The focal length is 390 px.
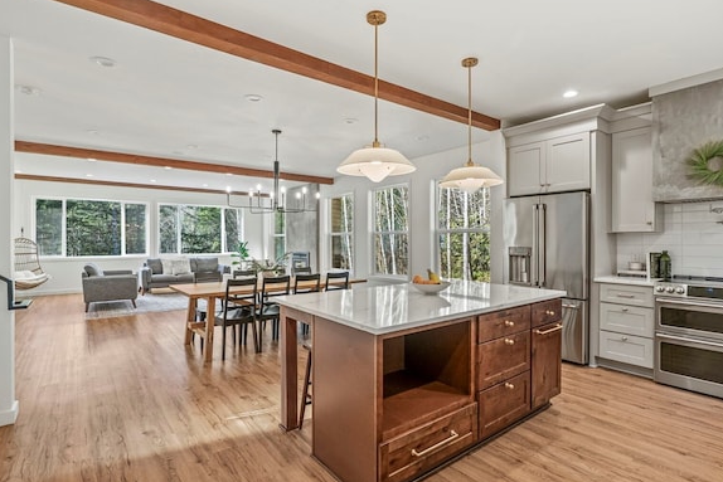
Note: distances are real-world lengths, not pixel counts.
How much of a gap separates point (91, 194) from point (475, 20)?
1036 cm

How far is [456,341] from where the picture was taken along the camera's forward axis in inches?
93.8

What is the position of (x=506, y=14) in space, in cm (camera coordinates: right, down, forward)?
(92, -142, 250)

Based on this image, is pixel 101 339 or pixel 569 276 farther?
pixel 101 339

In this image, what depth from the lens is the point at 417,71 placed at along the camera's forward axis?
3333 mm

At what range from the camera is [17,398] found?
3.21m

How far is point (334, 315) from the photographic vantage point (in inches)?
81.1

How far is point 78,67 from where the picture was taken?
10.8 ft

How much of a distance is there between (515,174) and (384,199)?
9.81ft

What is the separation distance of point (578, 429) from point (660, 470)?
0.51 meters

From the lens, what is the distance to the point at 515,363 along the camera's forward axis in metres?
2.57

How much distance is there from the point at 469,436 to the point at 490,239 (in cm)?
300

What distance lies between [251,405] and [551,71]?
3668 millimetres

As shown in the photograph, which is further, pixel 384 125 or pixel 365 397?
pixel 384 125

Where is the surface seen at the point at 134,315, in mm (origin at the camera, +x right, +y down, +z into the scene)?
(-3918, 1287, 6852)

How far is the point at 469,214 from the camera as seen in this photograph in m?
5.81

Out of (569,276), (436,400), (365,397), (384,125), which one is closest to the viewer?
(365,397)

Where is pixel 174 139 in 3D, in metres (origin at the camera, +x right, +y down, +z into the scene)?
(-2.57, -1.40, 5.51)

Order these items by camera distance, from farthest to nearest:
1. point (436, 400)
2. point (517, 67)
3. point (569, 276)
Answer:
point (569, 276) > point (517, 67) > point (436, 400)

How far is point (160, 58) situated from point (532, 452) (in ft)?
12.5

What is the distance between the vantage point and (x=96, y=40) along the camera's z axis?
9.35ft

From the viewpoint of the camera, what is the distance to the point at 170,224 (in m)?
10.9

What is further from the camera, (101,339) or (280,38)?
(101,339)
